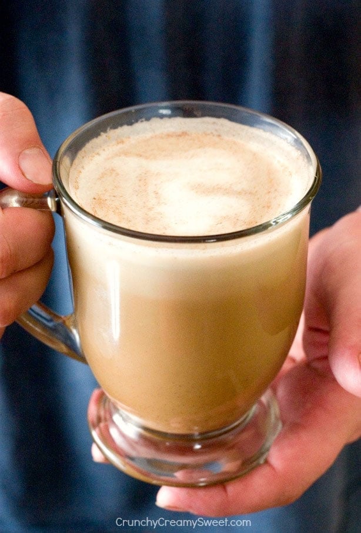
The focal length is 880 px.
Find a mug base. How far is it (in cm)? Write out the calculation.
Pixel: (184, 448)
Opposite edges: (96, 444), (269, 446)
Size in pixels = √((269 - 96)² + (446 - 444)²) = 173 px
Real size ≈ 6.7 cm
Depth = focal length · real size / size in pixels = 880 · 6.7 / 173 = 34.1 cm
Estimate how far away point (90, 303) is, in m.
0.29
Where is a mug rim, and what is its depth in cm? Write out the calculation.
Pixel: (182, 238)
Opposite edges: (53, 173), (321, 175)
Size in pixels = √((321 - 53)² + (175 - 173)²) = 268 px
Real size ≈ 8.5 cm
Depth = focal length · real size / size in pixels = 880 · 8.5 / 268 = 27.9 cm
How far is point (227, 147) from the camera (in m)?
0.33
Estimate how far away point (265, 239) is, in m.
0.27
